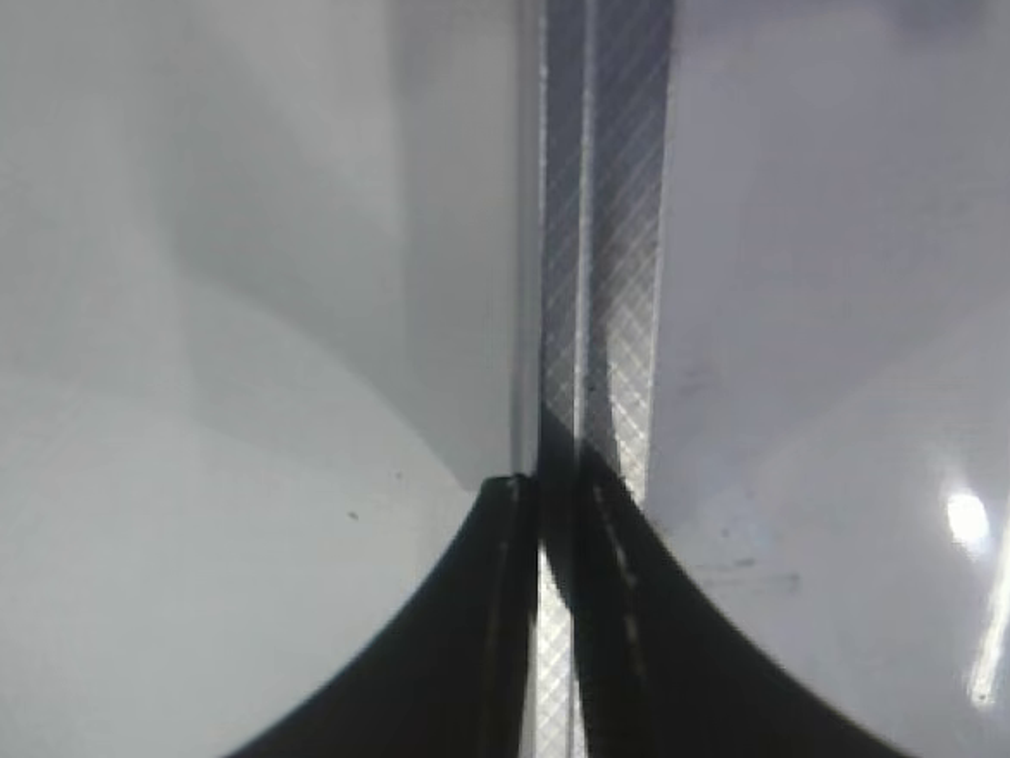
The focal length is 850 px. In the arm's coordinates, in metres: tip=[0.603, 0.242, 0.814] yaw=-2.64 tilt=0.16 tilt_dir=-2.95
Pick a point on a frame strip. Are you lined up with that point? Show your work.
Frame strip: pixel (610, 190)
Where the gripper would land: (547, 527)
Gap right in the picture ≈ 0.008 m
Gap up in the picture ≈ 0.050 m
Picture right, in the arm's axes = (cos(yaw), sin(yaw)) = (cos(-2.64), sin(-2.64)) = (-0.877, -0.481)
Picture up, in the arm's axes = (-sin(yaw), cos(yaw)) = (0.481, -0.877)
Move = gap right * picture right + gap up * picture up = 0.008 * (-0.877, -0.481) + 0.050 * (0.481, -0.877) = (0.017, -0.048) m
Goal = tip + move = (0.603, 0.242) + (0.017, -0.048) = (0.620, 0.194) m
Length of the move = sqrt(0.017^2 + (-0.048)^2) = 0.051 m
Lined up (within 0.02 m)? 0.051 >= 0.02, so no
